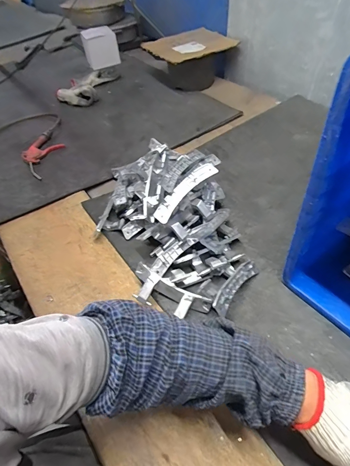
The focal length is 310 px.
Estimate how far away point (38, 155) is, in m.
0.90
